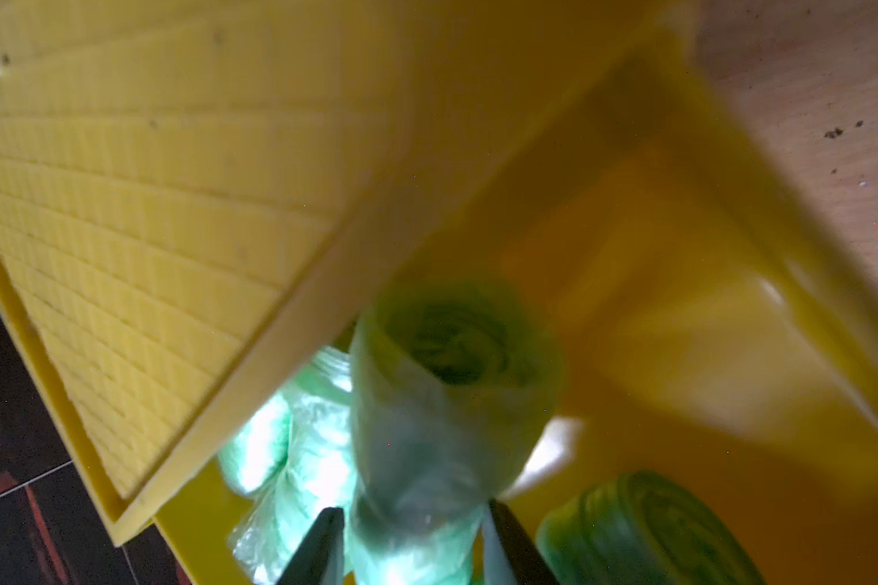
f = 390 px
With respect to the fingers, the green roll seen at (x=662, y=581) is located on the right.
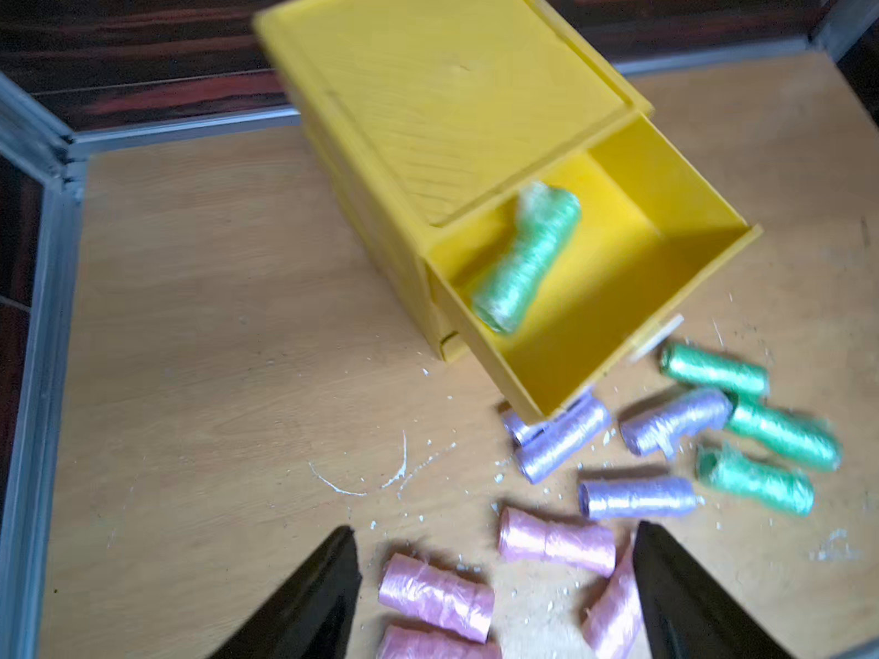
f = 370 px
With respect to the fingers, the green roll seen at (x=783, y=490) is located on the right.
